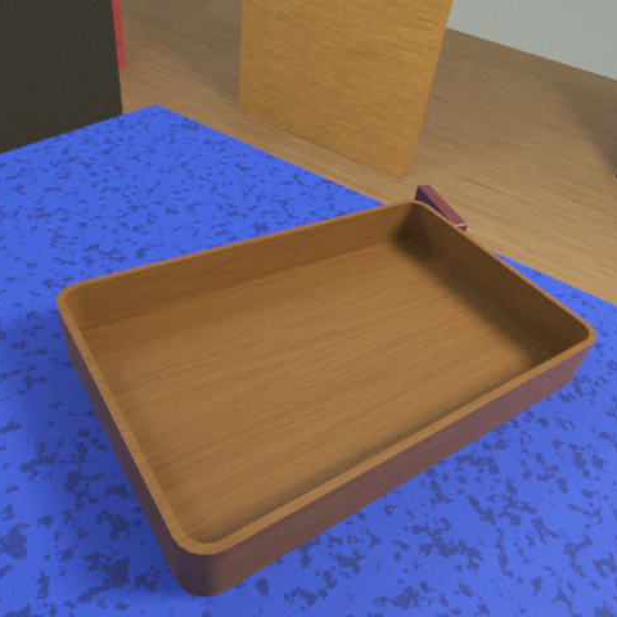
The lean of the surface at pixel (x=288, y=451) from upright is 90°.
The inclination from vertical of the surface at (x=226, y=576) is 0°.
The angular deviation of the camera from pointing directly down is 50°.
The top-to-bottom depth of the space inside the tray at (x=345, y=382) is 1.7 inches.
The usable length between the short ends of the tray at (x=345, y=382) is 13.8 inches.
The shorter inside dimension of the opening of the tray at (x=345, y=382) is 8.8 inches.
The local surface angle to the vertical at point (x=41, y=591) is 90°.
